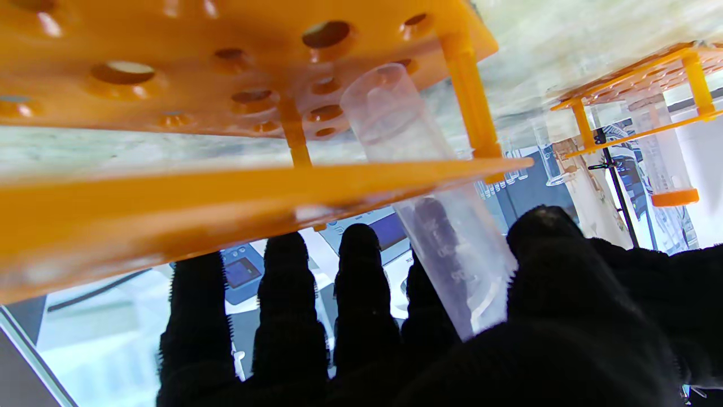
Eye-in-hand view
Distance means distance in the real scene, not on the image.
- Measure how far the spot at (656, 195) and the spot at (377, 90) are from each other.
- 35.9 cm.
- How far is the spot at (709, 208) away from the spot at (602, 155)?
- 264.6 cm.
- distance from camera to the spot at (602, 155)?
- 132.6 cm.
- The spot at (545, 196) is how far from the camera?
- 108.1 cm.
